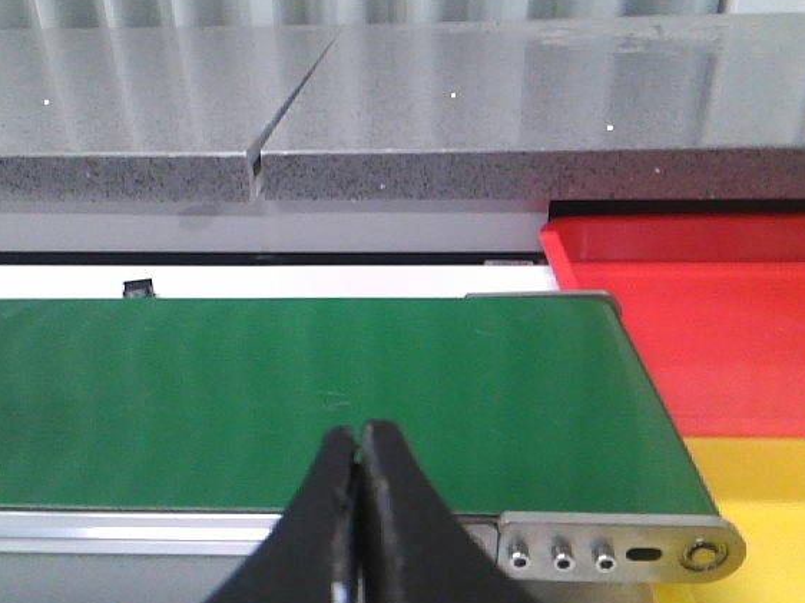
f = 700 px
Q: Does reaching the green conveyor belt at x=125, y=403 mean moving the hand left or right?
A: left
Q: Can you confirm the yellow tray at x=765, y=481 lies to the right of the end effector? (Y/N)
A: Y
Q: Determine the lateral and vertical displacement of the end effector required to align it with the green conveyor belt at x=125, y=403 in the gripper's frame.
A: left 10.4 cm, down 8.3 cm
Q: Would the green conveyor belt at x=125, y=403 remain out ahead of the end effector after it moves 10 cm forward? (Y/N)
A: Y
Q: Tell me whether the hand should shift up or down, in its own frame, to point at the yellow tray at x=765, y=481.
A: down
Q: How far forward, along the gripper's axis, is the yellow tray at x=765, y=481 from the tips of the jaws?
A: around 17.9 cm
